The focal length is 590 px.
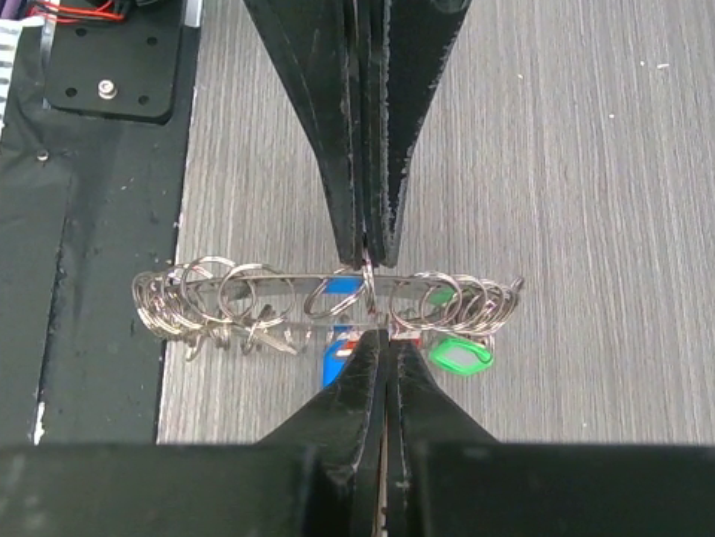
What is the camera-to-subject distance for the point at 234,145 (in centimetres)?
36.6

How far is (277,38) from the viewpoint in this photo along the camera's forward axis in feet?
0.345

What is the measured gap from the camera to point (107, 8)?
364 millimetres

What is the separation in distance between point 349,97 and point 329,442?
0.068m

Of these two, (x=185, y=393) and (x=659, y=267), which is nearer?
(x=185, y=393)

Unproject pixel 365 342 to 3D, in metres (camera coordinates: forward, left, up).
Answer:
(0.137, -0.002, -0.017)

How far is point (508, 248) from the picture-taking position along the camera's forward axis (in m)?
0.370

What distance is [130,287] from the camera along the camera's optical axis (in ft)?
1.100

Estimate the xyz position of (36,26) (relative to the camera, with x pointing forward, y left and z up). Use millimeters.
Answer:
(366, 193, 146)

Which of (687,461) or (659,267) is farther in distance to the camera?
(659,267)

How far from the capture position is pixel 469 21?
1.342ft

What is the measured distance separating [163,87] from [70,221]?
9.7cm

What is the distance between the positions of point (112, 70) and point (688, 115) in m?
0.396

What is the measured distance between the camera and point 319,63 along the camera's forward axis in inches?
4.31

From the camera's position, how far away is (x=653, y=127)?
40.9 centimetres

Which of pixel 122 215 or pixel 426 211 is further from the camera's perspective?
pixel 426 211

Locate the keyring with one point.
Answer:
(328, 290)

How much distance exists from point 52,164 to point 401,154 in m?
0.287
